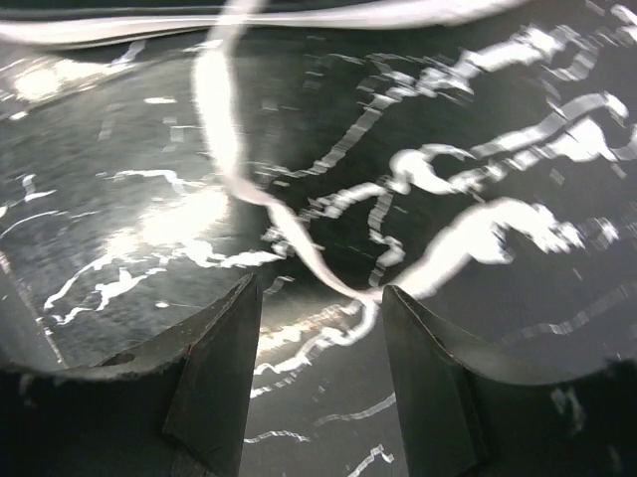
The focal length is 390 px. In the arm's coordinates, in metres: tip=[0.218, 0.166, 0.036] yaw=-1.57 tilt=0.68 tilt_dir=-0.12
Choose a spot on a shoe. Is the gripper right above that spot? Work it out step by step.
Shoe: pixel (74, 24)
Going straight down, the gripper lands at: (313, 274)
Error right in the image ≈ -0.081 m
Error up in the image ≈ 0.096 m
Image right, in the arm's axes = (cos(yaw), sin(yaw)) = (cos(-1.57), sin(-1.57)) = (0.001, -1.000)
Image up, in the arm's axes = (-sin(yaw), cos(yaw)) = (1.000, 0.001)
Move = error right * image right + error up * image up = -0.081 * (0.001, -1.000) + 0.096 * (1.000, 0.001) = (0.096, 0.081) m
Target = tip + move = (0.218, 0.166) + (0.096, 0.081) = (0.314, 0.247) m
Distance to move = sqrt(0.096^2 + 0.081^2) = 0.126 m
Lined up (within 0.02 m)? 0.126 >= 0.02, so no
